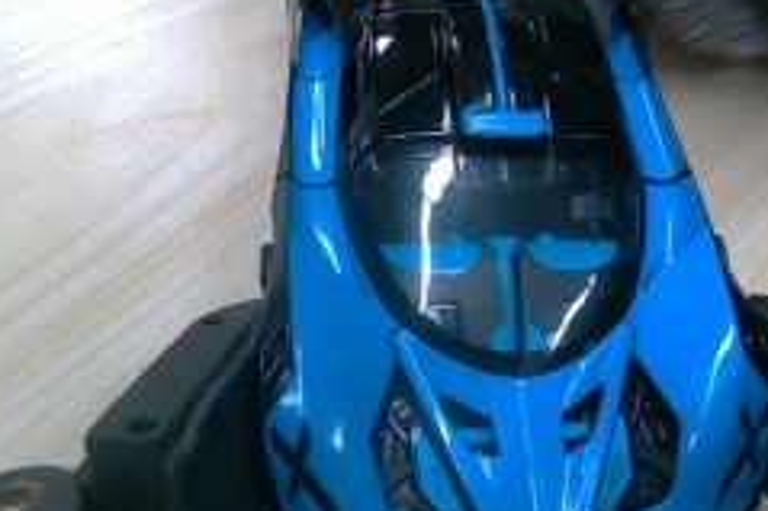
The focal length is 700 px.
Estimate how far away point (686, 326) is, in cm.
8.5
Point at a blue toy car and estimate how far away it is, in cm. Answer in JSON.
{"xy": [515, 390], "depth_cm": 7.9}
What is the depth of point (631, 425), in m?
0.079
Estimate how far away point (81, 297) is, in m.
0.117
